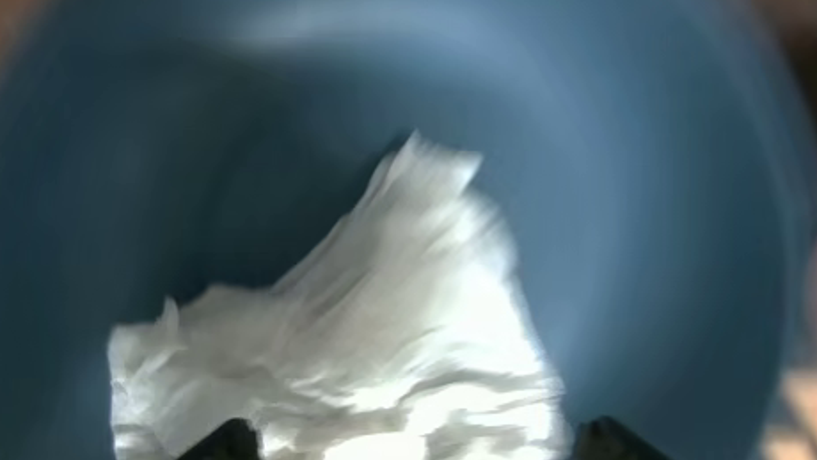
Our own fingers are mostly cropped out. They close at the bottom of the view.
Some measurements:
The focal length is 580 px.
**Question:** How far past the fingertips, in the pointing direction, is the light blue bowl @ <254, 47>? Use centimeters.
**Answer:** Around 11 centimeters to go.

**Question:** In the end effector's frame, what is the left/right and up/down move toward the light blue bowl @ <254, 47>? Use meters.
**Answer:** Shift 0.05 meters to the left and 0.05 meters up.

